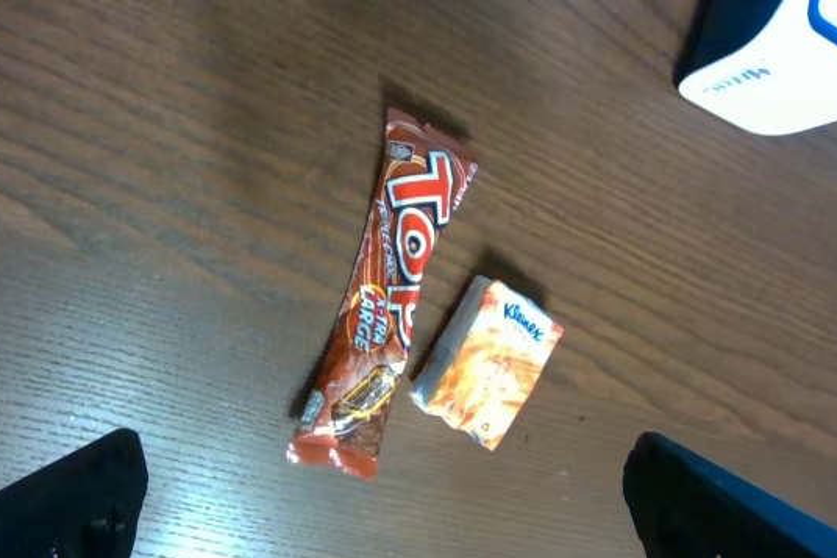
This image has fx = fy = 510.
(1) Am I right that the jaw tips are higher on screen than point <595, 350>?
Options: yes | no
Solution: no
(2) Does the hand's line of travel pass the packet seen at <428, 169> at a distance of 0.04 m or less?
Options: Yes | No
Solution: Yes
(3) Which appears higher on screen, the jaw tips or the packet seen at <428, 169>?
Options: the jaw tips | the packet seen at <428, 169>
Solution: the packet seen at <428, 169>
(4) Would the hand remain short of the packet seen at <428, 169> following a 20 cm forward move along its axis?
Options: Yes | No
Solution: No
